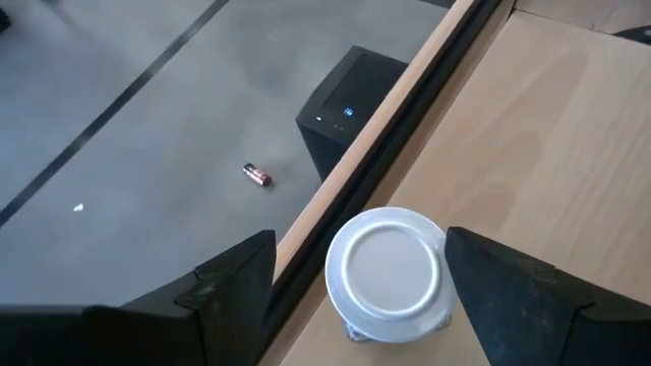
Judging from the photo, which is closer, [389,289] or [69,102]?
[389,289]

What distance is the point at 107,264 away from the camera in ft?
3.96

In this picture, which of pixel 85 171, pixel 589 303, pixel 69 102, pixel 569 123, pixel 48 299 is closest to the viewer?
pixel 589 303

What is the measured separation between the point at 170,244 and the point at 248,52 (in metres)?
0.94

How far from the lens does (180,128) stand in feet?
4.66

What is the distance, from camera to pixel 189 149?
136.3 centimetres

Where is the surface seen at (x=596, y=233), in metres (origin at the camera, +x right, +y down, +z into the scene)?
(0.165, 0.029, 0.200)

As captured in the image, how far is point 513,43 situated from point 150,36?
6.365 feet

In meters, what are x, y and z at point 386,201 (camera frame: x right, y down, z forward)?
(0.041, 0.012, 0.235)

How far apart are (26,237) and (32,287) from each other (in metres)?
0.22

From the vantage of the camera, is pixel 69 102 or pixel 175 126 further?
pixel 69 102

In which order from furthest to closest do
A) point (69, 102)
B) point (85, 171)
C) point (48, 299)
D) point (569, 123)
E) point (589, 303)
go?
point (69, 102) → point (85, 171) → point (48, 299) → point (569, 123) → point (589, 303)

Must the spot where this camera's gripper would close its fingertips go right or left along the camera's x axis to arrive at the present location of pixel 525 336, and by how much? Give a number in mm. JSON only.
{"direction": "right", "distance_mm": 32}

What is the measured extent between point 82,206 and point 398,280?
62.90 inches

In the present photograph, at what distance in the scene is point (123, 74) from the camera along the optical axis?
163.1cm

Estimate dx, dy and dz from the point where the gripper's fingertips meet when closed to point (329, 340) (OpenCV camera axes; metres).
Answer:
(-0.009, 0.074, 0.088)

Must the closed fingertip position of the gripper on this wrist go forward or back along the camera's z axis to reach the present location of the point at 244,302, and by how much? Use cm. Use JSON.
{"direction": "back", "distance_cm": 3.2}

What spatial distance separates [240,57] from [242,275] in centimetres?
163.9

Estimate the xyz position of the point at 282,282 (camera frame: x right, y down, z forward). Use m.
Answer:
(-0.033, 0.070, 0.238)

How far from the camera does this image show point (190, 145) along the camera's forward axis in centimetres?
136.9

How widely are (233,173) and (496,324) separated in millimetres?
1271

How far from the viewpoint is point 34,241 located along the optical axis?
1.30 metres

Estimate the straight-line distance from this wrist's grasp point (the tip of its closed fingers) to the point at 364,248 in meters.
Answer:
0.006

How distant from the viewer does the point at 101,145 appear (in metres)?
1.45

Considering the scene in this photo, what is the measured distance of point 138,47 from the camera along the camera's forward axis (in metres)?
1.70

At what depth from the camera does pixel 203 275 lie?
0.07 m

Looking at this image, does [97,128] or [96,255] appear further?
[97,128]
